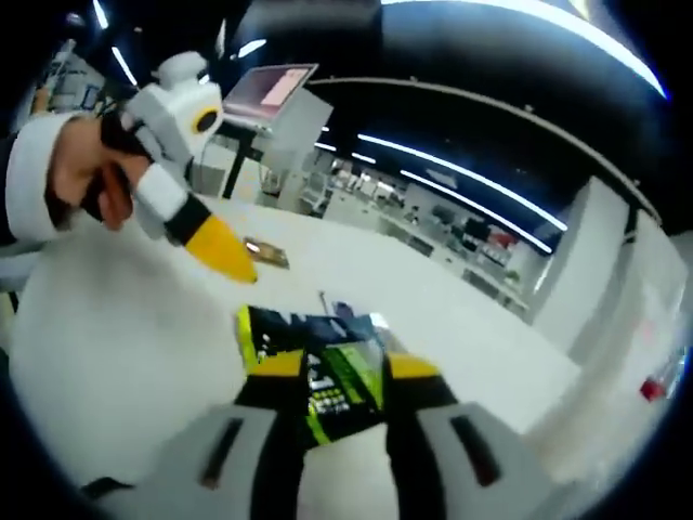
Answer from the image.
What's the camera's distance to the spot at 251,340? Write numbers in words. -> Fifteen centimetres
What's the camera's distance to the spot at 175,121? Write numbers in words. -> Eleven centimetres
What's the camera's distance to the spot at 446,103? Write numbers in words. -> Two hundred fifty-five centimetres
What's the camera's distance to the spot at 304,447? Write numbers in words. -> Nine centimetres
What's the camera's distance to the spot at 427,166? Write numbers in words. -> Four hundred seventy-seven centimetres
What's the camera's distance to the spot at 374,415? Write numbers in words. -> Thirteen centimetres
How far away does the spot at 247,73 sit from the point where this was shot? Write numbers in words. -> Fifty-eight centimetres
